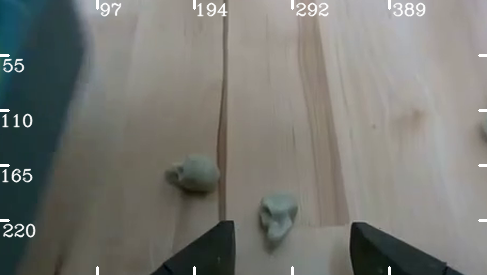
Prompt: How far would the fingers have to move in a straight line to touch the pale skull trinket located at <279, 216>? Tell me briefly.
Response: Around 1.1 centimetres to the pale skull trinket located at <279, 216>.

